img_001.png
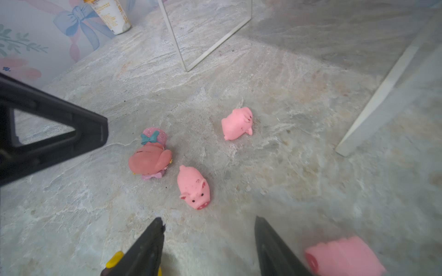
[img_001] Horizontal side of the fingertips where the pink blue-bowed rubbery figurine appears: left
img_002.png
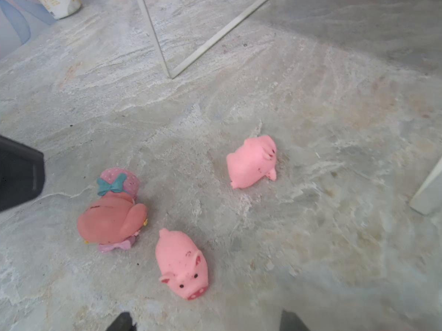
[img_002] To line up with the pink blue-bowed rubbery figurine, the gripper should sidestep left.
